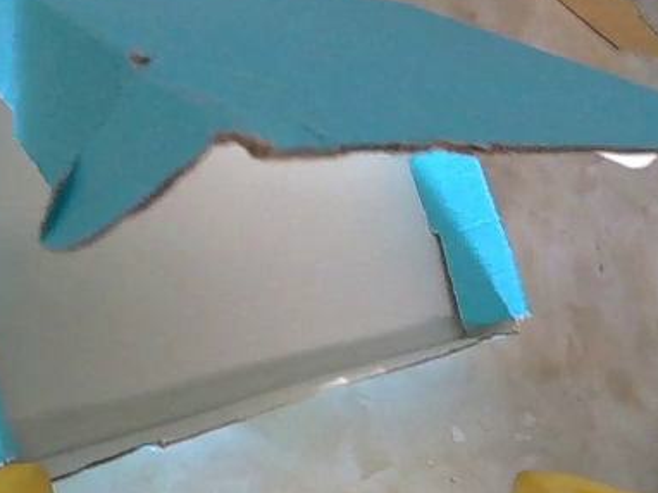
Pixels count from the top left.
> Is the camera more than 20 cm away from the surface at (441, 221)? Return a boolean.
True
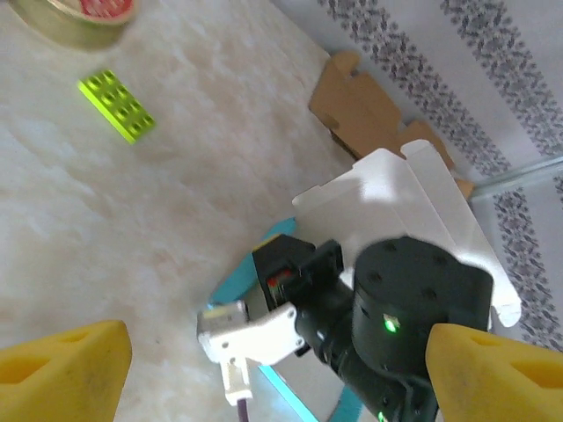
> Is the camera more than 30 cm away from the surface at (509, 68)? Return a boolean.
True
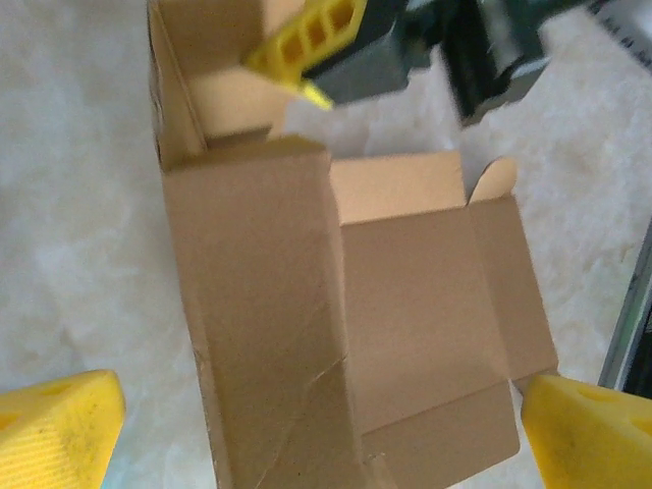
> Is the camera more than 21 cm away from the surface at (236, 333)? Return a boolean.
False
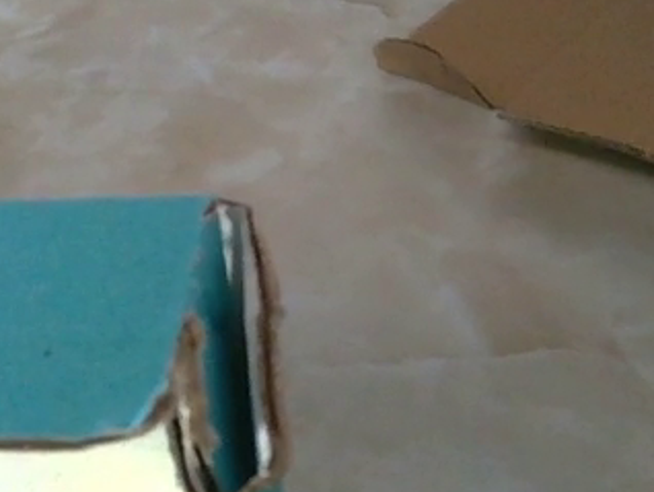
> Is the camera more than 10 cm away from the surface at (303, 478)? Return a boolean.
True
